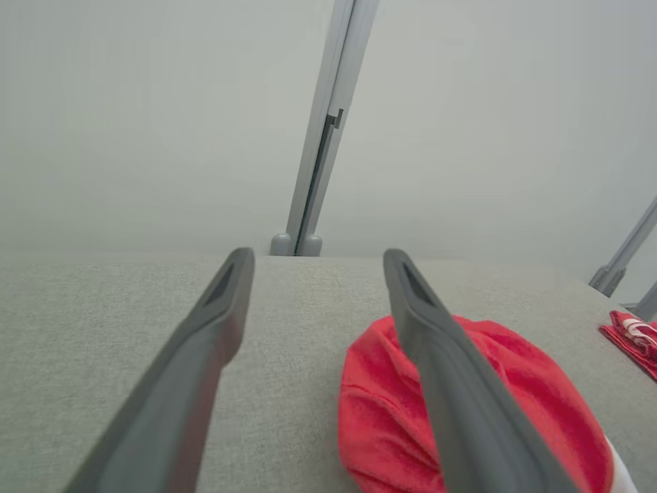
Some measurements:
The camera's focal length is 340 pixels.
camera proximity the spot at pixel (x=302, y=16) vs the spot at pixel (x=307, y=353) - The spot at pixel (x=307, y=353)
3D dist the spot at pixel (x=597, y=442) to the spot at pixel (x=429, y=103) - 60 cm
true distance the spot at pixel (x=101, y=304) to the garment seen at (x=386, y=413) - 24 cm
